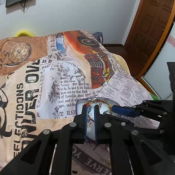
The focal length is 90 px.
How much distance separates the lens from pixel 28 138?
113 millimetres

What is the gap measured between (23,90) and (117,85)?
272mm

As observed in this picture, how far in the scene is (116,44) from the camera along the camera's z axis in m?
1.83

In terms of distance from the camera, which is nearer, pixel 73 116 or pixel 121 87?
pixel 73 116

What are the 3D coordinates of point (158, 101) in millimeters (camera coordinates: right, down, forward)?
(137, 28, 125)

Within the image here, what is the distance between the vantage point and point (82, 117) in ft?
0.31

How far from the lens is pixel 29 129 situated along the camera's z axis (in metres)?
0.13

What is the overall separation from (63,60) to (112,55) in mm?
263

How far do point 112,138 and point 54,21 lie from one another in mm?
1323

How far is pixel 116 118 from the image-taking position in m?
0.13

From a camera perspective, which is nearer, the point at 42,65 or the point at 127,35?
the point at 42,65

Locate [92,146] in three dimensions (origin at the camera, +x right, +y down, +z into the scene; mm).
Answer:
(8, 121, 149)

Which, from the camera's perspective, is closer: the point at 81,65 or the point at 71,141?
the point at 71,141

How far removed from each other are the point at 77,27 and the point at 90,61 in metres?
1.15

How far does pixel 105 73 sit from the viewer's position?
311 mm

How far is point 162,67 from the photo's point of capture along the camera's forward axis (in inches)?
30.28

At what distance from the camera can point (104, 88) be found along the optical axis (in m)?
0.25
